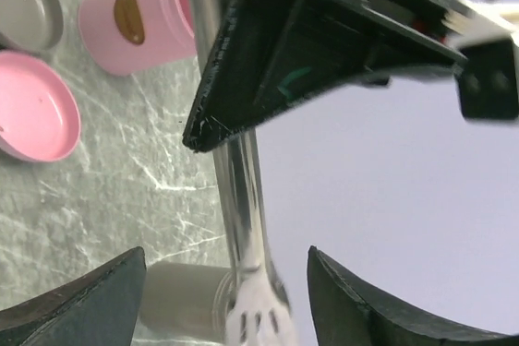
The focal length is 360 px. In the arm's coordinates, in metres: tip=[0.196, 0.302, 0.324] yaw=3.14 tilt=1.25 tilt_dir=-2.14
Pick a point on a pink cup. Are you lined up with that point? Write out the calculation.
Pink cup: at (165, 10)
Spot straight below the gripper: left of the image
Offset right in the image ≈ 0.147 m
Offset up in the image ≈ 0.244 m
Image right, in the arm's axes = (cos(yaw), sin(yaw)) = (cos(3.14), sin(3.14)) = (-1.000, 0.002)
Image up, in the arm's axes = (-sin(yaw), cos(yaw)) = (-0.002, -1.000)
Move = offset right * image right + offset up * image up = 0.147 * (-1.000, 0.002) + 0.244 * (-0.002, -1.000) = (-0.147, -0.244) m
Goal = tip + move = (0.196, 0.302) + (-0.147, -0.244) = (0.049, 0.058) m
Length of the move = sqrt((-0.147)^2 + (-0.244)^2) = 0.285 m
Lined up (within 0.02 m)? 0.285 >= 0.02, so no
